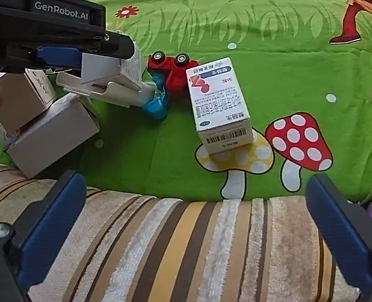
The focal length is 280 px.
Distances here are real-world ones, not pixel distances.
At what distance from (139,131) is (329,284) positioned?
0.688 feet

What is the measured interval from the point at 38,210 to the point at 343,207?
10.3 centimetres

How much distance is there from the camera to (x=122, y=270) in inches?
5.55

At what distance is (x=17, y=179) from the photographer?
22.3cm

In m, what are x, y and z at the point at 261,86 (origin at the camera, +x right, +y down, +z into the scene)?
(0.073, -0.062, 0.259)

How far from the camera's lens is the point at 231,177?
0.740ft

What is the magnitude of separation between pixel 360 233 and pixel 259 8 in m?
0.320

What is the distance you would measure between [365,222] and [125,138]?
228 mm

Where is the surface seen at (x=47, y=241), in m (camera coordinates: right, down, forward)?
(-0.046, 0.032, 0.082)

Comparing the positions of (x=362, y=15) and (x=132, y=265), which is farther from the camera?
(x=362, y=15)

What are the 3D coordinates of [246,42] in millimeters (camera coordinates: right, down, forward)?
(68, -119, 290)

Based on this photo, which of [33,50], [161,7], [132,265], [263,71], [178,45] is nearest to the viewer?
[132,265]

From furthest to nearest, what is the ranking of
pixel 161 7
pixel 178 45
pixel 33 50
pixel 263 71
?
pixel 161 7 → pixel 178 45 → pixel 263 71 → pixel 33 50

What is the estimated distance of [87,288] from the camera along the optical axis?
0.133 meters

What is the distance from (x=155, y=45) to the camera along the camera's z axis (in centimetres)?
32.4

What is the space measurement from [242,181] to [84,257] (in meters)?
0.133

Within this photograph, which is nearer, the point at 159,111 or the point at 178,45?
the point at 159,111

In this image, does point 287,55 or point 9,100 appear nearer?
point 9,100

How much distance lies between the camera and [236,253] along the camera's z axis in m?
0.145

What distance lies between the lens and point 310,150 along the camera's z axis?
8.58 inches

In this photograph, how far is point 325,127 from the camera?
0.222m

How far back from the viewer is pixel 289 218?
164 mm

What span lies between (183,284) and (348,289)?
0.098 metres
